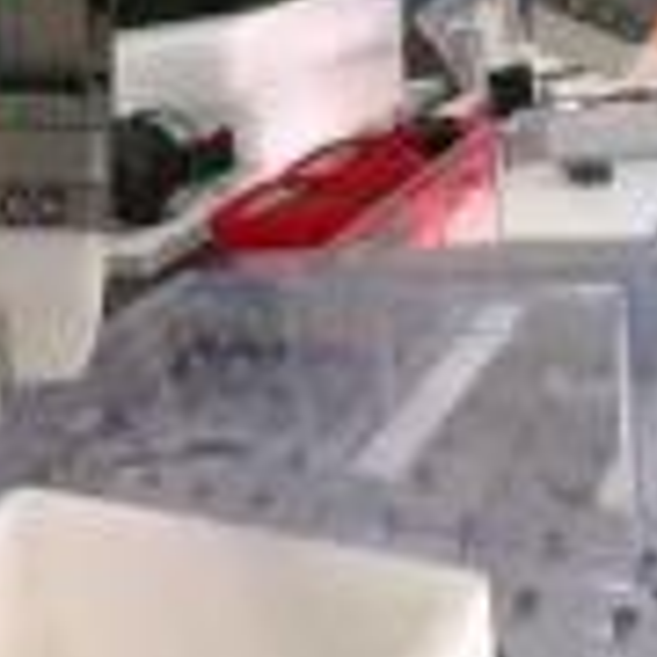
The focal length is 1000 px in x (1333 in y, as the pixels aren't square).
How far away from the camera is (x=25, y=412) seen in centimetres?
43.4

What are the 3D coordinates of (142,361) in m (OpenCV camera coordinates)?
(-0.086, 0.011, 0.457)

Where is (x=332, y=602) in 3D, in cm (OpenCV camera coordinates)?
(0.0, 3.3, 16.6)

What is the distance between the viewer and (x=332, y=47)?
1.34m

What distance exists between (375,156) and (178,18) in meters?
0.41

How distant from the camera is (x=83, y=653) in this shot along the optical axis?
0.20 metres

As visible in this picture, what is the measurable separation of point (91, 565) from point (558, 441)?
0.459 feet

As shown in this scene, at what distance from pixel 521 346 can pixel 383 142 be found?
79.5 cm

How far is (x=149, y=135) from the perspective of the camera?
40.49 inches

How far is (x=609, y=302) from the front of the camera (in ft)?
0.86

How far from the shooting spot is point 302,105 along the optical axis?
50.44 inches

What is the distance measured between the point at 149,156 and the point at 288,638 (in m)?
0.89

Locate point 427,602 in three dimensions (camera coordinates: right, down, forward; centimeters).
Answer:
(1.4, 3.1, 15.8)

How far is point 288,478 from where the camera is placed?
35.5 centimetres

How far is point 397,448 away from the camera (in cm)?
32.1

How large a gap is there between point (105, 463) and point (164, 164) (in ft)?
2.22

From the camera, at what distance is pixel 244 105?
3.906 feet
